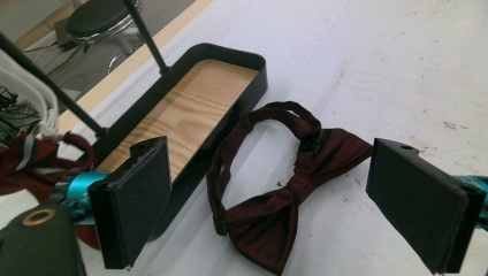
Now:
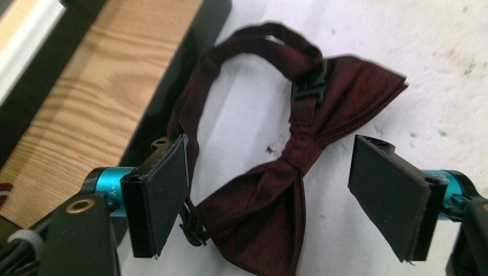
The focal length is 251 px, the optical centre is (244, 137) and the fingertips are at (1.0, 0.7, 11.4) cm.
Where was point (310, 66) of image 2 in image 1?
[312, 131]
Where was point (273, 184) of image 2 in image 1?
[277, 202]
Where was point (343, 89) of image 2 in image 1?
[333, 148]
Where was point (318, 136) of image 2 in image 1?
[312, 176]
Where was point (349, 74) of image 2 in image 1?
[338, 140]
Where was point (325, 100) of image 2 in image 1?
[319, 153]
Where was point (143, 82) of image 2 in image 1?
[200, 127]
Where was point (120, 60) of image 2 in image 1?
[187, 111]
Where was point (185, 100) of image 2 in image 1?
[227, 143]
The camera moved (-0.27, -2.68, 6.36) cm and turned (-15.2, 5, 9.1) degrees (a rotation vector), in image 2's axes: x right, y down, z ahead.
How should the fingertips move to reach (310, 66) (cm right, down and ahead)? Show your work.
Same point in image 1: (312, 131)
Lens distortion: small
Corrected for the turn = (312, 131) rotated by (15.2, -5, -9.1) degrees = (284, 54)
Parallax in x = 284 - 310 = -26 px
Pixels from centre = 284 - 244 = 40 px
Depth = (focal length * move right - pixels from centre * move ahead) / parallax = (251 * (-0.27) - 40 * 6.36) / (-26) = (-67.77 - 254.4) / (-26) = -322.17 / (-26) = 12.4 cm
Right of the camera = (x - centre x) * depth / focal length = (310 - 244) * 12.4 / 251 = 3.3 cm
Down from the camera = (y - centre y) * depth / focal length = (66 - 137) * 12.4 / 251 = -3.5 cm
From the fingertips = (right, down, depth) - fingertips = (3.3, -3.5, 12.4) - (1.0, 0.7, 11.4) = (2.3, -4.2, 1.0) cm
Between the fingers? no
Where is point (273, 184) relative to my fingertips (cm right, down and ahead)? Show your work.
Same point in image 1: (277, 202)
Lens distortion: small
Corrected for the turn = (277, 202) rotated by (15.2, -5, -9.1) degrees = (259, 130)
Parallax in y = 130 - 184 = -54 px
Pixels from centre = 130 - 137 = -7 px
Depth = (focal length * move down - pixels from centre * move ahead) / parallax = (251 * (-2.68) - (-7) * 6.36) / (-54) = (-672.68 - (-44.52)) / (-54) = -628.16 / (-54) = 11.6 cm
Right of the camera = (x - centre x) * depth / focal length = (273 - 244) * 11.6 / 251 = 1.3 cm
Down from the camera = (y - centre y) * depth / focal length = (184 - 137) * 11.6 / 251 = 2.2 cm
From the fingertips = (right, down, depth) - fingertips = (1.3, 2.2, 11.6) - (1.0, 0.7, 11.4) = (0.3, 1.5, 0.2) cm
Between the fingers? maybe
